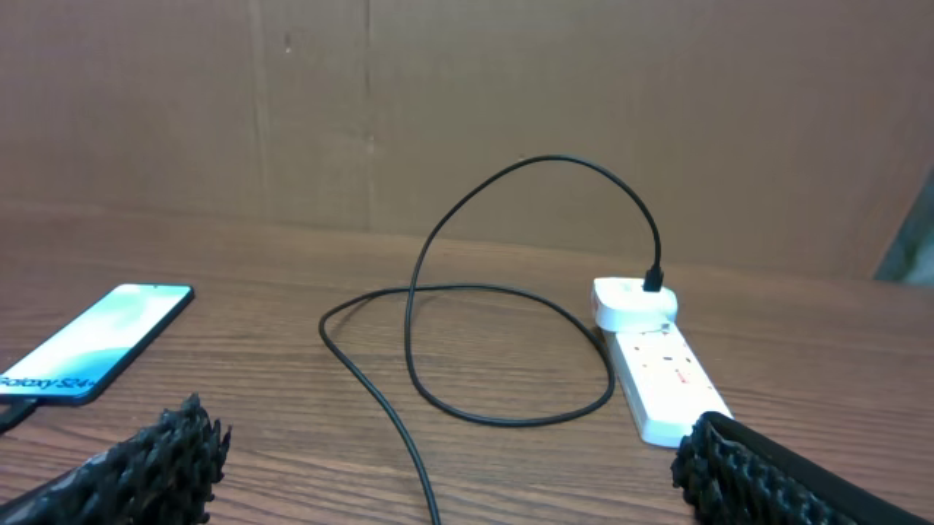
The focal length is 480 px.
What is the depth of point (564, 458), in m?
0.32
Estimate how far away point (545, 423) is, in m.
0.34
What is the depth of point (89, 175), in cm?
65.1
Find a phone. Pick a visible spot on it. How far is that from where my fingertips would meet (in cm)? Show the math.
Where the fingertips would meet: pixel (461, 434), depth ≈ 9.5 cm
Phone: pixel (73, 365), depth ≈ 35.9 cm
Ahead = object depth - fingertip depth = 35.9 - 9.5 = 26.4 cm
Right of the fingertips ≈ -29.8 cm
Down from the fingertips ≈ 4.6 cm
Distance = √(ahead² + right² + down²) = √(26.4² + (-29.8)² + 4.6²) = 40.1 cm
